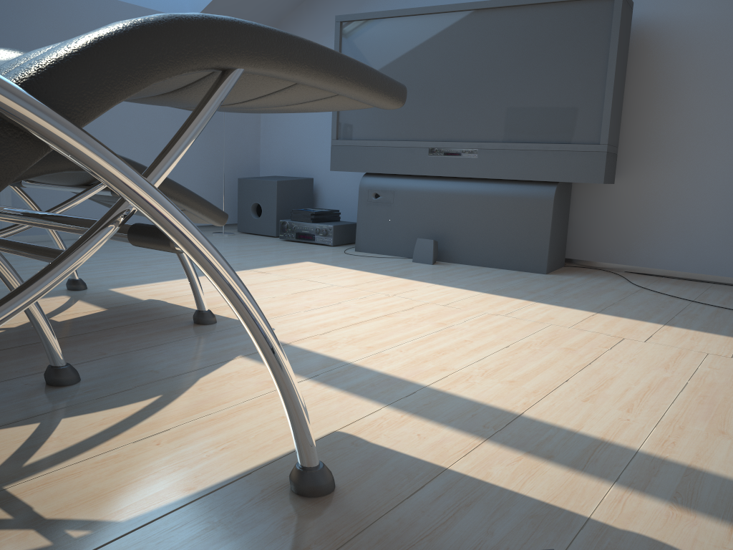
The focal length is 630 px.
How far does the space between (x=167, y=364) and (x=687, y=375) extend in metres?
1.39

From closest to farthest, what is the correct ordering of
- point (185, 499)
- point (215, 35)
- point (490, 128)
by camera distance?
point (215, 35), point (185, 499), point (490, 128)

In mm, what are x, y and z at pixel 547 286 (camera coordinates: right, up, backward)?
(870, -53, -3054)

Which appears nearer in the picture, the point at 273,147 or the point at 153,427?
the point at 153,427

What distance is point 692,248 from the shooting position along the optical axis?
341cm

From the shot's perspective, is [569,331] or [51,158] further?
[569,331]

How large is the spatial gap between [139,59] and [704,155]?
333 centimetres

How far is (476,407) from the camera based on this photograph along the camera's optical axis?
1431mm

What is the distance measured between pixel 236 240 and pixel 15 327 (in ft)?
8.03

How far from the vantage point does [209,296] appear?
249 centimetres

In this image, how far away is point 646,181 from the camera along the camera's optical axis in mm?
3506

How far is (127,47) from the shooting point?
2.31ft

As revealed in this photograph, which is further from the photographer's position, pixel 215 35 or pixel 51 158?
pixel 51 158

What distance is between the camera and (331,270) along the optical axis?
10.6ft

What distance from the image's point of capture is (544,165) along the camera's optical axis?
339cm

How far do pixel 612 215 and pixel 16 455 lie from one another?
3298 mm

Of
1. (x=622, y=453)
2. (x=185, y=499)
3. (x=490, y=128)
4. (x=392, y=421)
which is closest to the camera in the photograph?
(x=185, y=499)

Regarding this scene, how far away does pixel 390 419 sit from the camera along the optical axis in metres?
1.34

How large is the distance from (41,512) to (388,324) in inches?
53.7

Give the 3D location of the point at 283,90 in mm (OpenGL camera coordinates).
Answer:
(-144, 322, -1108)

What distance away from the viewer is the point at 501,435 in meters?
1.28

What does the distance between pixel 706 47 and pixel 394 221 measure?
74.2 inches

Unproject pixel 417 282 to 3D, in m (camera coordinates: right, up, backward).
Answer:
(0.24, -0.04, -3.00)
